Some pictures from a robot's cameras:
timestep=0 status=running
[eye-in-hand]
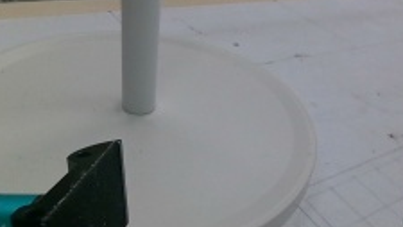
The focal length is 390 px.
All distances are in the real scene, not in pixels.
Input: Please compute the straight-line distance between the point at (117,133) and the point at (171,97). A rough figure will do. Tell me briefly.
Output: Roughly 5 centimeters.
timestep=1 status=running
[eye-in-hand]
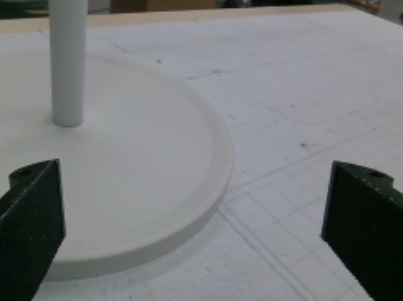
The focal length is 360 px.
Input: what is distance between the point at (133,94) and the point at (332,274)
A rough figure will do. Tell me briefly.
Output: It's about 17 centimeters.
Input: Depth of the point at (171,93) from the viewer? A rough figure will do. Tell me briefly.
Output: That's 27 centimeters.
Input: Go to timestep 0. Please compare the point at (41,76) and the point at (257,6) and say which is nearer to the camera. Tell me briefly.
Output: It looks like the point at (41,76) is nearer.
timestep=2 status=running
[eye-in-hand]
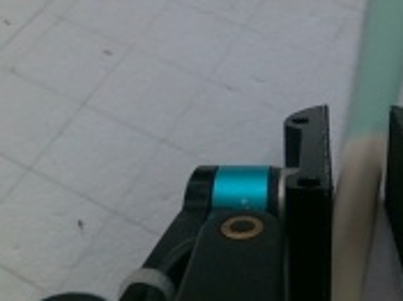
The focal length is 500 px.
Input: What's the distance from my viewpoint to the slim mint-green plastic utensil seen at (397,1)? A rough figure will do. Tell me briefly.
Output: It's roughly 13 centimeters from the lens.
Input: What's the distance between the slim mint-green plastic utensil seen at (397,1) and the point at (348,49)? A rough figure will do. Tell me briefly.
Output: My estimate is 2 centimeters.
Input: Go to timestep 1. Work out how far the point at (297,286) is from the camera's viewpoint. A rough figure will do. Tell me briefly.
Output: About 17 centimeters.
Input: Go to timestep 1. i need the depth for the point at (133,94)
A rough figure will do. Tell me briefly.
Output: That's 26 centimeters.
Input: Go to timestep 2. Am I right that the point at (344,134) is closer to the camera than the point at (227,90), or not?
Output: Yes
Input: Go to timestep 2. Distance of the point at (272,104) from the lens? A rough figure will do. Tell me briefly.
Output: Its depth is about 12 centimeters.
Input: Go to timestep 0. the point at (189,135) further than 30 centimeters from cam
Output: No
